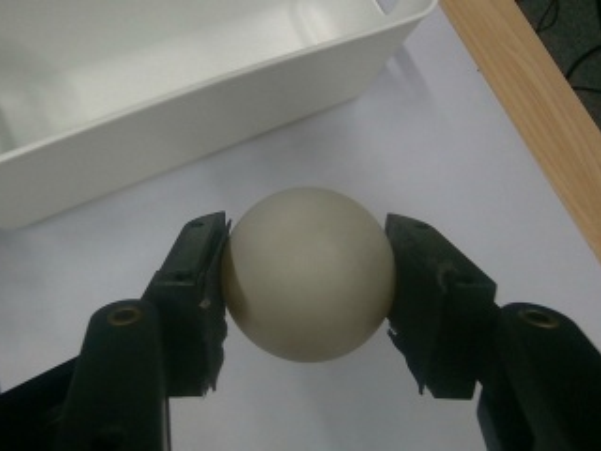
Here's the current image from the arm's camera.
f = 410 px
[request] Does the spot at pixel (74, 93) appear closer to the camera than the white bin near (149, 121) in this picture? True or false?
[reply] False
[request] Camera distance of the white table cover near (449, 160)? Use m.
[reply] ~0.314 meters
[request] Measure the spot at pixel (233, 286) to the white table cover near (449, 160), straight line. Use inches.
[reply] ~10.5 inches
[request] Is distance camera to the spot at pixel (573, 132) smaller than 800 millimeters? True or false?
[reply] True
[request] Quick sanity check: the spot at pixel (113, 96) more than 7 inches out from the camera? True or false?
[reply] True
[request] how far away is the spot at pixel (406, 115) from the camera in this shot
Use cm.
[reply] ~31.3 centimeters
